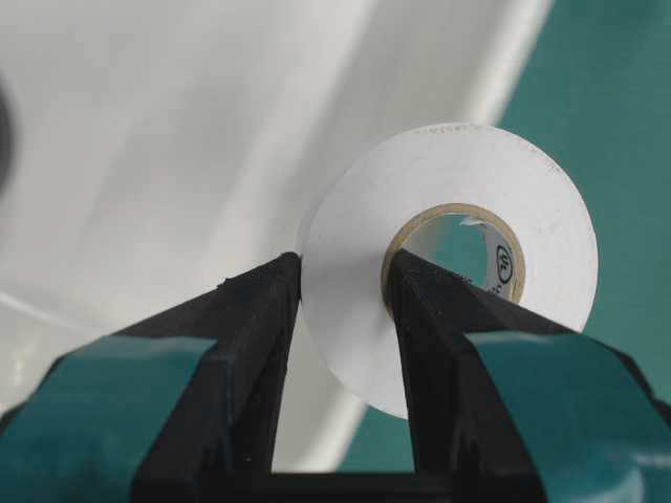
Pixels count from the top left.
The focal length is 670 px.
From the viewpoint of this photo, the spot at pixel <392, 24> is 0.219 metres away.
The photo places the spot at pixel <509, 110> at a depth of 0.230 metres.
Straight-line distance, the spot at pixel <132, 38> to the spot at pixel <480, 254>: 0.137 metres.
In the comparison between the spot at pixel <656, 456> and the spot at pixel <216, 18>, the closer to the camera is the spot at pixel <656, 456>.
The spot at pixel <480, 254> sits 0.238 metres from the camera.
